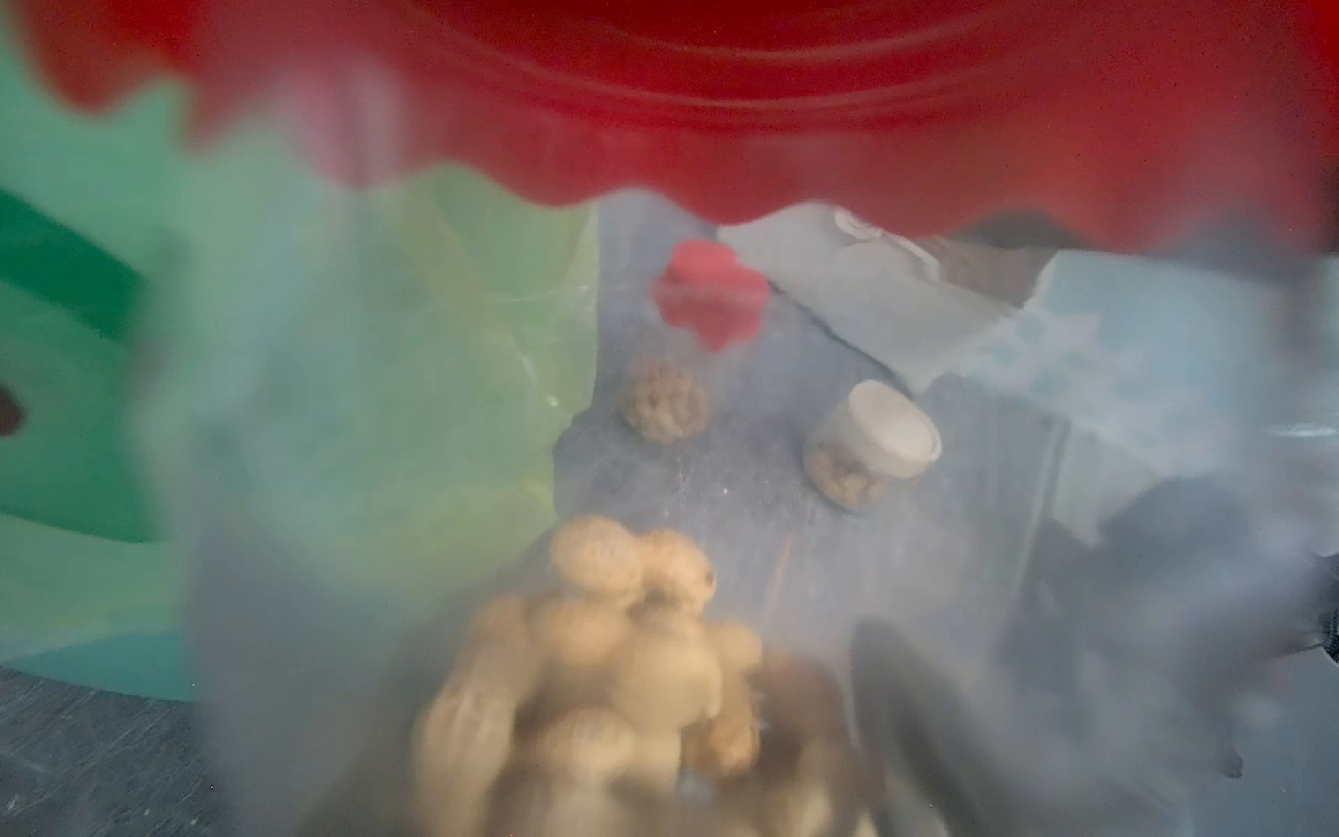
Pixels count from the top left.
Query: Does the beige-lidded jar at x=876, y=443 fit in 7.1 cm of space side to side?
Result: Nope.
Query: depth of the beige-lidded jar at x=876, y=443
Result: ~32.5 cm.
